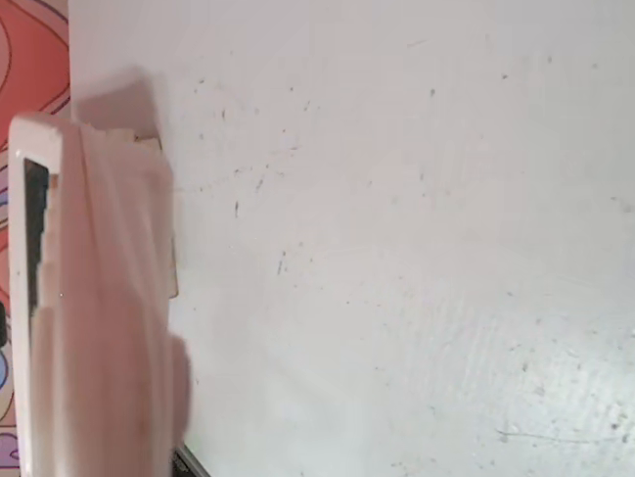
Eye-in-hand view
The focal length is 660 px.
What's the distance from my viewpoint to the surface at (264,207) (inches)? About 18.1 in.
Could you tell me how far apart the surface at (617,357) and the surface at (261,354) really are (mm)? About 246 mm.
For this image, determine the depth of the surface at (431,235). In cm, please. About 35.9 cm.
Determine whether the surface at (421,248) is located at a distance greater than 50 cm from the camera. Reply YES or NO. NO.
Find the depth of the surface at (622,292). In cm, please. About 29.7 cm.
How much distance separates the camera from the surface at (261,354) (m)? About 0.490 m.
